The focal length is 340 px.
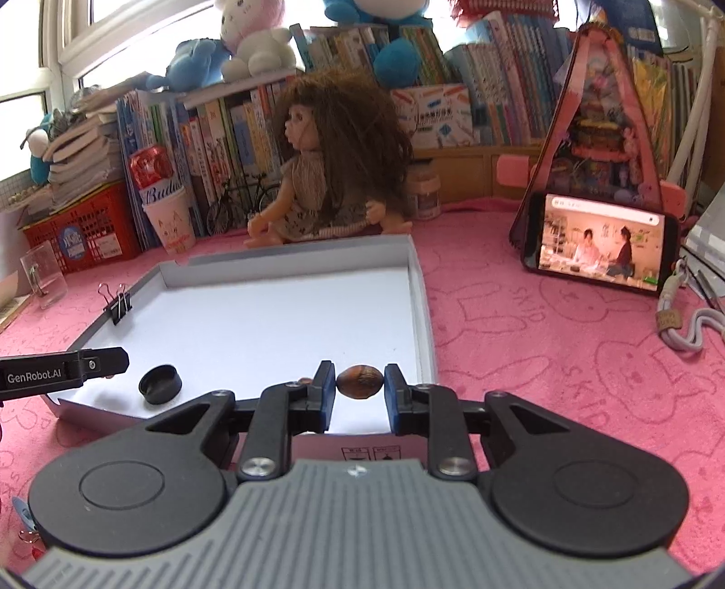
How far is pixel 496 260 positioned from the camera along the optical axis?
330mm

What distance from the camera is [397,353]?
0.23 m

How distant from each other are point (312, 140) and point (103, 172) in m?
0.40

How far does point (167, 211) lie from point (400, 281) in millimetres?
387

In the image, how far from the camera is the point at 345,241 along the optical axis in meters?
0.34

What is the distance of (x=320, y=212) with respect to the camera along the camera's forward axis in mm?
440

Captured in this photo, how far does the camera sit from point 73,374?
0.14 m

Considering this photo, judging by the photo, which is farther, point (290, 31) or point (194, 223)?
point (194, 223)

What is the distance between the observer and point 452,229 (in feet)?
1.37

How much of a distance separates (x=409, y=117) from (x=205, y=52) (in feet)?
1.24

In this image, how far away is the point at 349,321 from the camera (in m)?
0.27

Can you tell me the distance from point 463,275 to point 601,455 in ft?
0.90

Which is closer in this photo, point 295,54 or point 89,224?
point 295,54

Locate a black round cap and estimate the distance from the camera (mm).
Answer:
(160, 384), 209 mm

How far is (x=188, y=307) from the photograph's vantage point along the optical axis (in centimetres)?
32.6

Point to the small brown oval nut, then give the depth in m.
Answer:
[359, 382], 0.140 m

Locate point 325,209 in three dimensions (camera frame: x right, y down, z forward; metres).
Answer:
(-0.044, -0.104, 0.429)

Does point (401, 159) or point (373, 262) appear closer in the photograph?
point (373, 262)

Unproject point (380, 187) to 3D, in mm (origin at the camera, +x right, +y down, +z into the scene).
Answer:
(26, -122, 395)
